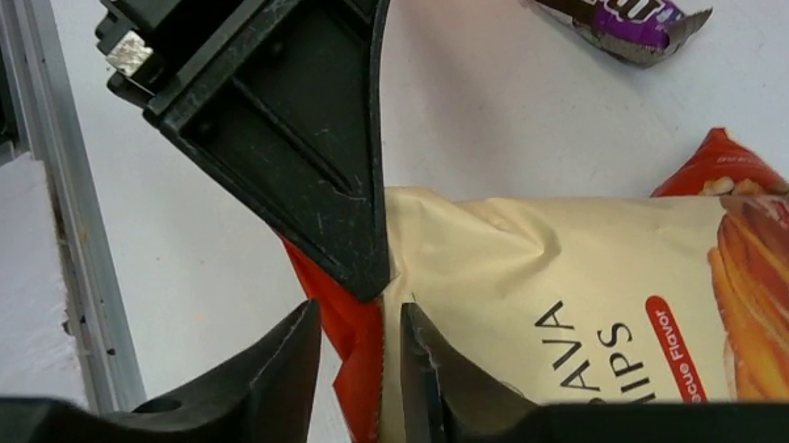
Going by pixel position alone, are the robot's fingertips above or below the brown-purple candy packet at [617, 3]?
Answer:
Below
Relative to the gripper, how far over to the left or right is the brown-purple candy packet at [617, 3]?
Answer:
14.4cm right
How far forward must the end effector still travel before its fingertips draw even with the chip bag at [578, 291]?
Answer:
Around 1.2cm
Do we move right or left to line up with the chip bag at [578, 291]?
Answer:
Right
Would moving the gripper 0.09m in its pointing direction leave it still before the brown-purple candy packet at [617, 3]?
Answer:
Yes
